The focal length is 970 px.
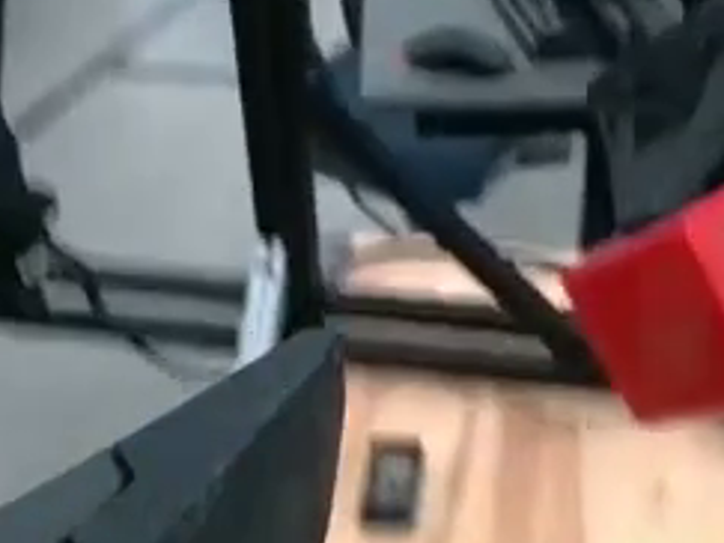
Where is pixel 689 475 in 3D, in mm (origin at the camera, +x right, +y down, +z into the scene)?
(224, 139, 644)

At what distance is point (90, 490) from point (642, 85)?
0.222 m

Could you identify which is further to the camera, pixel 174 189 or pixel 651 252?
pixel 174 189

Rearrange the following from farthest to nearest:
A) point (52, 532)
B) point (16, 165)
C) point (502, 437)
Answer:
point (16, 165) > point (502, 437) > point (52, 532)

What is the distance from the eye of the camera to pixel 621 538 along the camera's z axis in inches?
23.83

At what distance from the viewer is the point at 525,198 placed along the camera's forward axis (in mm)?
1832

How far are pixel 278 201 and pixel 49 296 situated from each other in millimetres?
252

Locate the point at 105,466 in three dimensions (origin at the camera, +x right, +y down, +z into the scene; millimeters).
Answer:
(-19, 14, 76)

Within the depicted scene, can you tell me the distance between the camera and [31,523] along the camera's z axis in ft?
0.222

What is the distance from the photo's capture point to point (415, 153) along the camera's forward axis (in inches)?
42.09

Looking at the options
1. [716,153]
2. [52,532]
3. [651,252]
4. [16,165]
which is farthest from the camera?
[16,165]

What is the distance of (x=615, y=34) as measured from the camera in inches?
11.16

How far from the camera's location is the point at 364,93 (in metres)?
1.021

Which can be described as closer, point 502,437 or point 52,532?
point 52,532

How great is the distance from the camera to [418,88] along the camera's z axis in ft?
3.382

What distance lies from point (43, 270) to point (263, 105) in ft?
0.922

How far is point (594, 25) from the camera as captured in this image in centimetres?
28.7

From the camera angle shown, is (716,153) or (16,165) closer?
(716,153)

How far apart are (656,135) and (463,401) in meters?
0.492

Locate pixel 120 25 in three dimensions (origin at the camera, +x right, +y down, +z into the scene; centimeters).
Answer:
(-89.7, -93.5, 375.5)

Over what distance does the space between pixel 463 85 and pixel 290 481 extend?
979mm

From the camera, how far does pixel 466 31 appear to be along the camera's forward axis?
108.9cm

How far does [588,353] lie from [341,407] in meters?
0.621
